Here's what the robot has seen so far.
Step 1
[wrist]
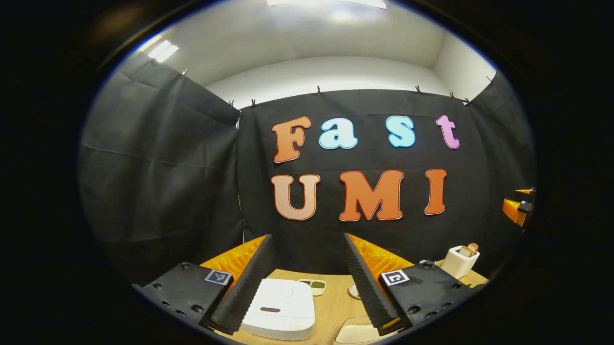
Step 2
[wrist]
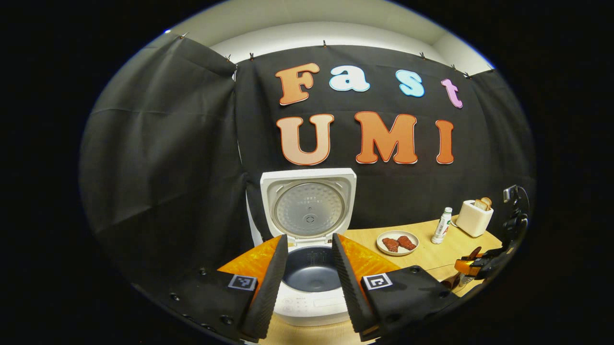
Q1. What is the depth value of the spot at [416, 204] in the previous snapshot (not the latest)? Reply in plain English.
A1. The depth of the spot at [416, 204] in the previous snapshot (not the latest) is 67.1 centimeters.

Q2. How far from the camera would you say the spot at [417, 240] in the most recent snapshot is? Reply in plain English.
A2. From the lens, the spot at [417, 240] in the most recent snapshot is about 50.2 centimeters away.

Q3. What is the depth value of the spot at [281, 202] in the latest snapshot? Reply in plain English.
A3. The range from the camera to the spot at [281, 202] in the latest snapshot is 38.6 centimeters.

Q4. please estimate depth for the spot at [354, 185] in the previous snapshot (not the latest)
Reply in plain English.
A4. From the look of it, the spot at [354, 185] in the previous snapshot (not the latest) is 80.8 centimeters from the camera.

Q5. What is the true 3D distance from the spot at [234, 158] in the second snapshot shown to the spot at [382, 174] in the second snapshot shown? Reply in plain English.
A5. The spot at [234, 158] in the second snapshot shown and the spot at [382, 174] in the second snapshot shown are 87.3 centimeters apart.

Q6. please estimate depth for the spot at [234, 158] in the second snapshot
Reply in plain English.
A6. The spot at [234, 158] in the second snapshot sits 89.0 centimeters from the camera.

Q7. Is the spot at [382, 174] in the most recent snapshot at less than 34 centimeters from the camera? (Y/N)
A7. N.

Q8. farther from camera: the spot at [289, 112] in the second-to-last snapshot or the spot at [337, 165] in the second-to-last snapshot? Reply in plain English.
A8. For the spot at [289, 112] in the second-to-last snapshot versus the spot at [337, 165] in the second-to-last snapshot, the deeper object is the spot at [289, 112] in the second-to-last snapshot.

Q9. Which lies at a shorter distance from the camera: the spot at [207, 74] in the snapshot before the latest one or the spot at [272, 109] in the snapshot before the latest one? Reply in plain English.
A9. Depth-wise, of the spot at [207, 74] in the snapshot before the latest one and the spot at [272, 109] in the snapshot before the latest one, the nearer is the spot at [272, 109] in the snapshot before the latest one.

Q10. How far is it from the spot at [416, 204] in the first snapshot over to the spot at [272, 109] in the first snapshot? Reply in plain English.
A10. The spot at [416, 204] in the first snapshot and the spot at [272, 109] in the first snapshot are 125.1 centimeters apart.

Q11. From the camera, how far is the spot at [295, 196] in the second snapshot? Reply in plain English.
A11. Measured from the camera, the spot at [295, 196] in the second snapshot is 38.2 centimeters away.

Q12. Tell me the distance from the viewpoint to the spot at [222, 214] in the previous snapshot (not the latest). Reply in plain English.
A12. The distance from the camera to the spot at [222, 214] in the previous snapshot (not the latest) comes out to 86.8 centimeters.

